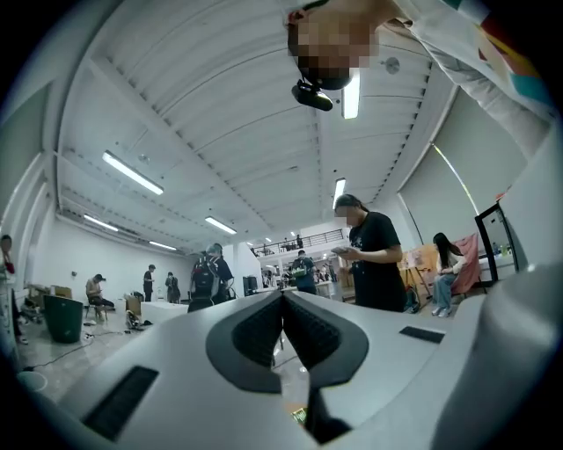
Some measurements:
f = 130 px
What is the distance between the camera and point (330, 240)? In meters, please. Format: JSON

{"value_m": 5.204}

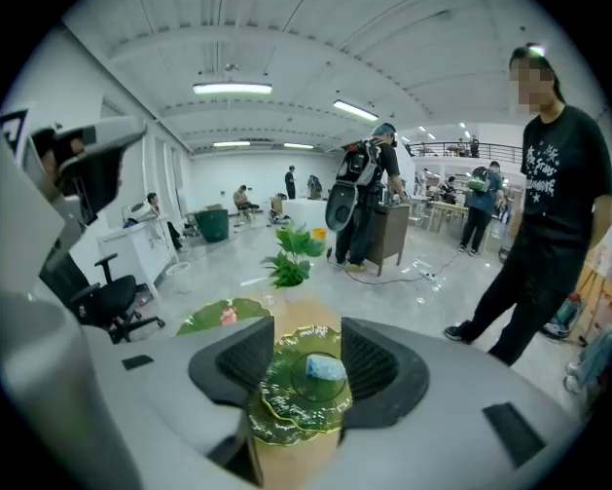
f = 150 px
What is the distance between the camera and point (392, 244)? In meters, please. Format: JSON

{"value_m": 1.480}

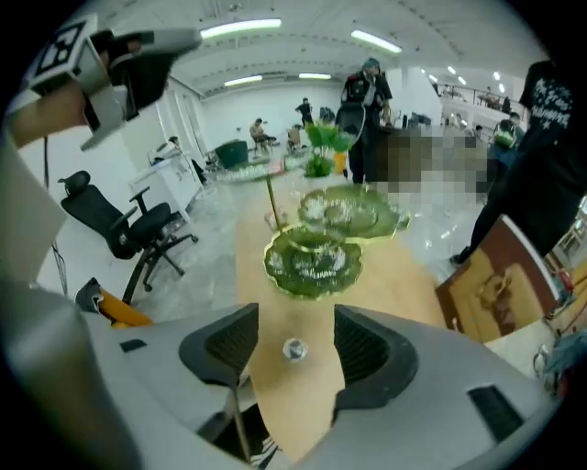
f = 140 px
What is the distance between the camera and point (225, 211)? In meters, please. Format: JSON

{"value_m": 1.605}

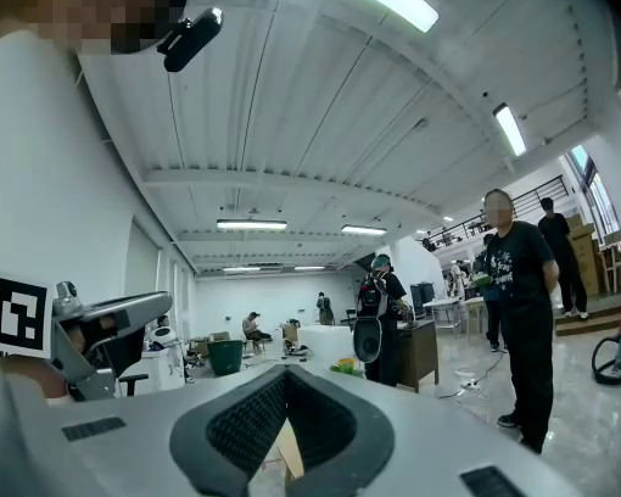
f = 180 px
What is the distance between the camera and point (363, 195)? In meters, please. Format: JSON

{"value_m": 3.051}

